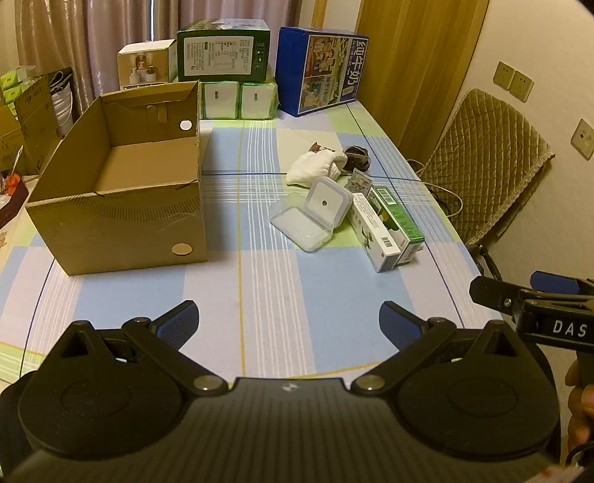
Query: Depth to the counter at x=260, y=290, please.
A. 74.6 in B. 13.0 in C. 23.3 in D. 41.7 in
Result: B
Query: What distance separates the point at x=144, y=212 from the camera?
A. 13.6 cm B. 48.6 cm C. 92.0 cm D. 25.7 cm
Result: D
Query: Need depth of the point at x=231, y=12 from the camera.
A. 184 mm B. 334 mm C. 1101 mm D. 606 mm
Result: C
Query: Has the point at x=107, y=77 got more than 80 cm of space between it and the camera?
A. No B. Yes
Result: B
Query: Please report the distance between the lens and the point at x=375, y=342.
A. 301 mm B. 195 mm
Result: A
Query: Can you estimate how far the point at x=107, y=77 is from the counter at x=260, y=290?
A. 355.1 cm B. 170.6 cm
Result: B
